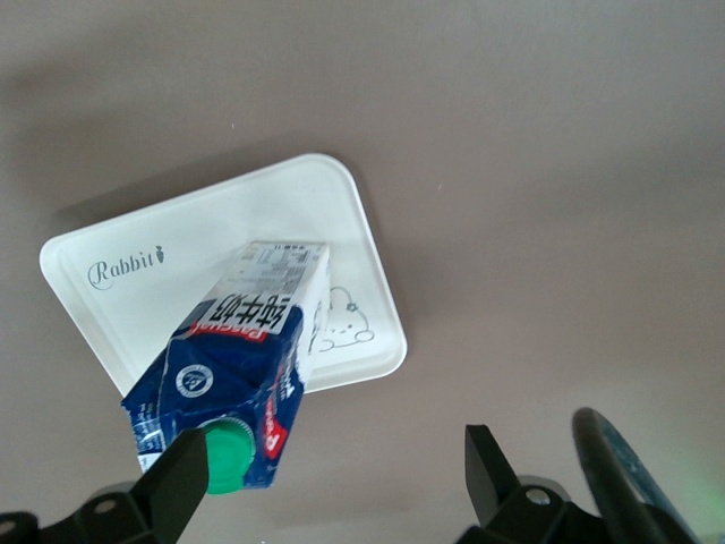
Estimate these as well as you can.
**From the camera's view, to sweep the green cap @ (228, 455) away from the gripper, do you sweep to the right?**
no

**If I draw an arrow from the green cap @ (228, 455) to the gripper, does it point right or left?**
right

